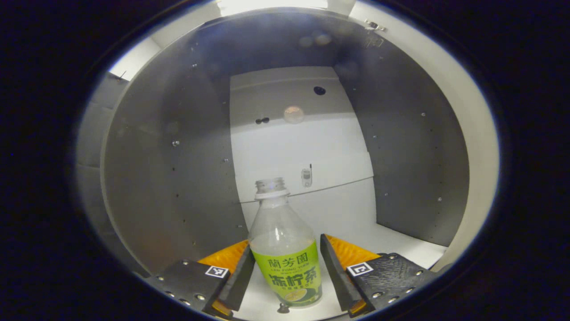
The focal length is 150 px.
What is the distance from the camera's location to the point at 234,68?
370mm

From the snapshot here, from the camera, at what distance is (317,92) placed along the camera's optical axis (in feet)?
1.33

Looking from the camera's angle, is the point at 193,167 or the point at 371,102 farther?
the point at 371,102

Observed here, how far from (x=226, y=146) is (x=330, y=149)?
274 millimetres

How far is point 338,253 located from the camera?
0.300 ft

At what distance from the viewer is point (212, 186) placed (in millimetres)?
222

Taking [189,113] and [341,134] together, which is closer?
[189,113]

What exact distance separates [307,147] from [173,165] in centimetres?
31.7

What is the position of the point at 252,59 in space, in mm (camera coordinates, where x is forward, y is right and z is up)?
(339, -102, 383)

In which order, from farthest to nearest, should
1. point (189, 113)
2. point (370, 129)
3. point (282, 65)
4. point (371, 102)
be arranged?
1. point (282, 65)
2. point (370, 129)
3. point (371, 102)
4. point (189, 113)

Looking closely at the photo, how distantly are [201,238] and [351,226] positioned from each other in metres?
0.38

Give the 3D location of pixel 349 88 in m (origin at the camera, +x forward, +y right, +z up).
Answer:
(0.373, 0.215, 0.280)

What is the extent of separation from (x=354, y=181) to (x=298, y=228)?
320mm

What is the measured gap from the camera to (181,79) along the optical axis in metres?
0.14

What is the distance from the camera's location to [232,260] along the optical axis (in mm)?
84

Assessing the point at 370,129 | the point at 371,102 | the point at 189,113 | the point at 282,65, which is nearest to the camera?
the point at 189,113

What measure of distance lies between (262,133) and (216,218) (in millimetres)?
268

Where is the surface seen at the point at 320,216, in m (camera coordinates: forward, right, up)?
(0.351, 0.099, -0.164)

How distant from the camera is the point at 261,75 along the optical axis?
1.353 ft

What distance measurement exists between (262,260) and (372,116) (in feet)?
1.35

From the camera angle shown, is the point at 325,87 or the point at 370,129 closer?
the point at 370,129

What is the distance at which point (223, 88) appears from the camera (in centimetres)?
33.4

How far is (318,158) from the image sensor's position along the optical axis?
373mm
